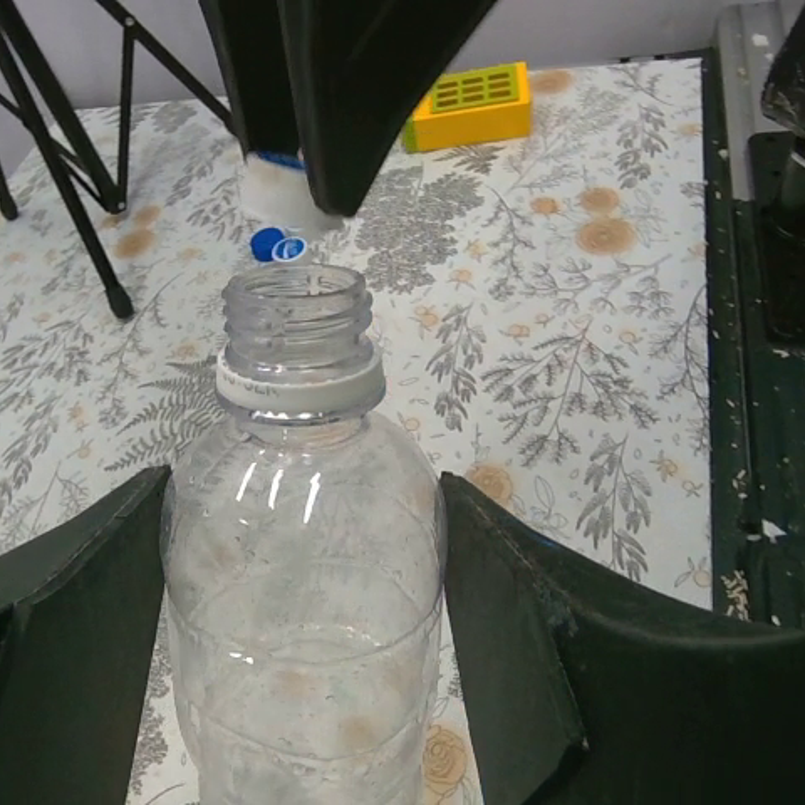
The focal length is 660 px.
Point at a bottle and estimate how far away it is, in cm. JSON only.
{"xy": [304, 529], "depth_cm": 11.7}
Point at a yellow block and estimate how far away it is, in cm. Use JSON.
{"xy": [472, 108], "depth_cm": 55.5}
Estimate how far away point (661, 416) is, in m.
0.379
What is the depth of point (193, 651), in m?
0.128
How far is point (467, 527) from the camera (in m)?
0.119
